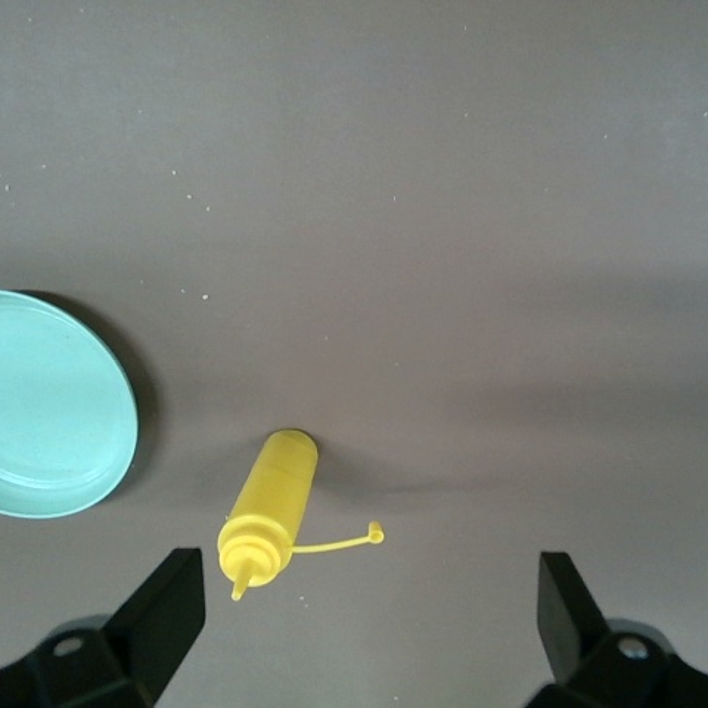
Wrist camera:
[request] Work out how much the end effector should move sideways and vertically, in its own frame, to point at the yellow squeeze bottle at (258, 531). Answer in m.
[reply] Left: 0.085 meters, down: 0.072 meters.
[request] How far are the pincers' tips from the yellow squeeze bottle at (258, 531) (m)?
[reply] 0.216 meters.
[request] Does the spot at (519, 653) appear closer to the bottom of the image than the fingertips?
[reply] Yes.
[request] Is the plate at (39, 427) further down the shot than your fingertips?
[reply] No.
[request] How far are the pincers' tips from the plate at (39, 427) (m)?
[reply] 0.447 meters.
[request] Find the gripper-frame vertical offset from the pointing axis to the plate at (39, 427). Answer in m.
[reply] Down: 0.038 meters.
